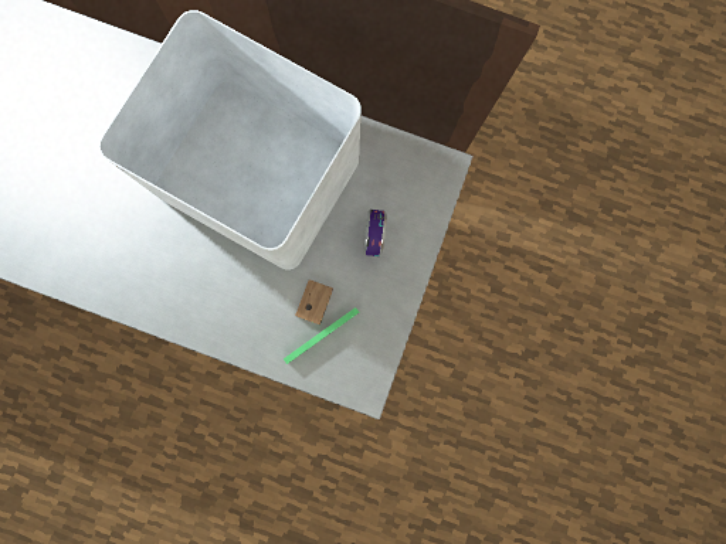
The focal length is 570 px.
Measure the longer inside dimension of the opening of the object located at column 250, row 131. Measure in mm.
around 315 millimetres

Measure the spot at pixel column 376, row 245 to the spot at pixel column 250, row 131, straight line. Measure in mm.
around 346 millimetres

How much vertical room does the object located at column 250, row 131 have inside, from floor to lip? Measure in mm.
around 239 millimetres

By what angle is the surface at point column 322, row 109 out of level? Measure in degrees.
around 90 deg

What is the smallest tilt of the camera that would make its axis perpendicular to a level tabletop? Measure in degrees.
around 7 deg

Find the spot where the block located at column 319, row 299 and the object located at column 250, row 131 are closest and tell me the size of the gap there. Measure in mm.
around 36 millimetres

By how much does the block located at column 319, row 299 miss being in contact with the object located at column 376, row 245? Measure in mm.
around 85 millimetres

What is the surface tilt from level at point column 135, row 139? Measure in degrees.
around 90 deg

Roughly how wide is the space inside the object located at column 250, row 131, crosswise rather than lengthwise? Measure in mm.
around 266 millimetres

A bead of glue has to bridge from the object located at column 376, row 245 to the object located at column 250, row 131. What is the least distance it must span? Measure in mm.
around 66 millimetres

